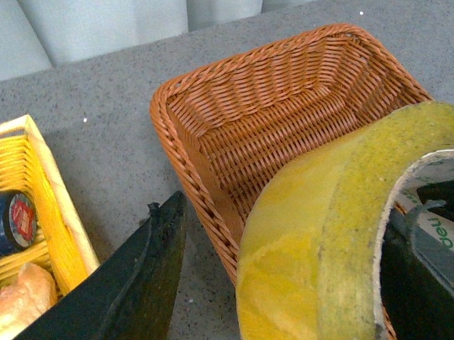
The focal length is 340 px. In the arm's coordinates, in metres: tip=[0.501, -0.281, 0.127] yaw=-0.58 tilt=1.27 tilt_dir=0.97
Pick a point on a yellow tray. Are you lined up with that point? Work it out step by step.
Yellow tray: pixel (11, 155)
Going straight down, the gripper lands at: (272, 209)
Offset right in the image ≈ -0.181 m
Offset up in the image ≈ 0.116 m
Image right, in the arm's axes = (cos(yaw), sin(yaw)) = (cos(-0.58), sin(-0.58)) = (0.836, -0.548)
Image up, in the arm's axes = (-sin(yaw), cos(yaw)) = (0.548, 0.836)
Move = offset right × image right + offset up × image up = -0.181 × (0.836, -0.548) + 0.116 × (0.548, 0.836) = (-0.088, 0.196) m
New position = tip + move = (0.501, -0.281) + (-0.088, 0.196) = (0.413, -0.085) m
Distance to move = √((-0.088)² + 0.196²) = 0.215 m
Lined up (within 0.02 m)? 0.215 ≥ 0.02, so no
